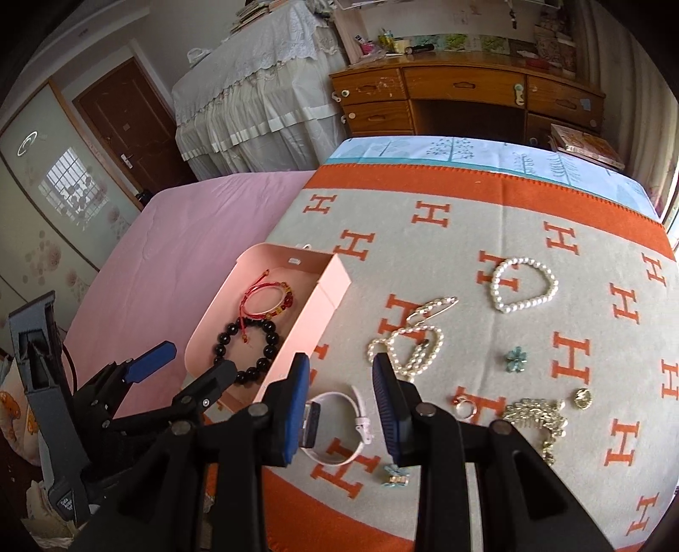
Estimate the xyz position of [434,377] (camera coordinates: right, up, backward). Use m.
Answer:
(0.081, -0.073, -0.205)

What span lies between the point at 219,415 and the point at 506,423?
28.4 cm

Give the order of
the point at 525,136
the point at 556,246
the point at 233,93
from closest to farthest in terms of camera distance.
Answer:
1. the point at 556,246
2. the point at 525,136
3. the point at 233,93

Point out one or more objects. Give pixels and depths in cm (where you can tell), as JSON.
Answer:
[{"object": "glittery brooch", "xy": [538, 418], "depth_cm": 14.9}, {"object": "orange-and-cream blanket", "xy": [424, 237], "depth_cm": 28.9}, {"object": "white watch", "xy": [339, 420], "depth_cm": 21.2}, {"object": "pearl necklace", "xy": [407, 343]}, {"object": "open pink box", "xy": [324, 305], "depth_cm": 25.4}, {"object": "black bead bracelet", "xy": [269, 339]}]

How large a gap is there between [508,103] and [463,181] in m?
0.782

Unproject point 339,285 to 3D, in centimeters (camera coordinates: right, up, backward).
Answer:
(-0.1, 0.7, -26.9)

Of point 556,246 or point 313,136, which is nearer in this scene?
point 556,246

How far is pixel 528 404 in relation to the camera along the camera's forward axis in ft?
0.522

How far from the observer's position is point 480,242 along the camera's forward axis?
260 millimetres

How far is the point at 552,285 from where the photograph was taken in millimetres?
201

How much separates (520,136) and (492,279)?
1.043m

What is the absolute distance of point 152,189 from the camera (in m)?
2.246

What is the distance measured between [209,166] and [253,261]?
194.9 centimetres

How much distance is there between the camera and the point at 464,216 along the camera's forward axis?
11.30 inches

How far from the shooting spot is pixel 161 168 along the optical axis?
2.257 metres

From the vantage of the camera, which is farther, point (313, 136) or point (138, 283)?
point (313, 136)

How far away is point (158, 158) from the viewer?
7.154 ft

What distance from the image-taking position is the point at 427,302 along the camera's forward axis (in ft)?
0.804
